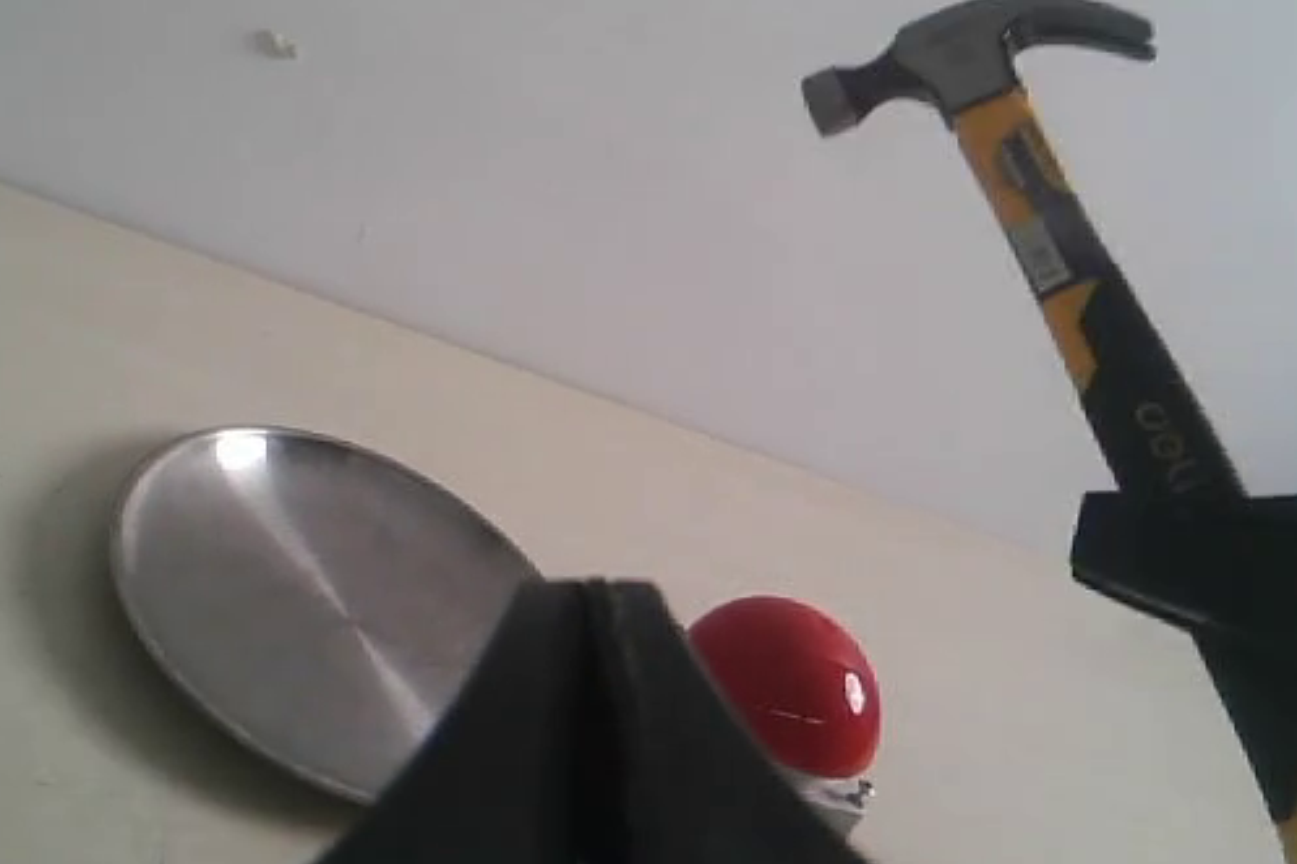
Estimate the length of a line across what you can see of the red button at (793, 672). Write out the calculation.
True size: about 8.3 cm
Edge pixels: (741, 599), (862, 769)
Apparent size = sqrt((862 - 741)^2 + (769 - 599)^2) = 209 px
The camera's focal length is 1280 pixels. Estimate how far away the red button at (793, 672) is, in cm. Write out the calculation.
Depth = focal length * true size / apparent size = 1280 * 8.3 / 209 = 50.8 cm
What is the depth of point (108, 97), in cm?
63.7
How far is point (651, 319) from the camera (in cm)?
79.0
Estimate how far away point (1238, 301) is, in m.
0.89
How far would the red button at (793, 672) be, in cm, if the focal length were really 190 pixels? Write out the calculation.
Depth = focal length * true size / apparent size = 190 * 8.3 / 209 = 7.5 cm
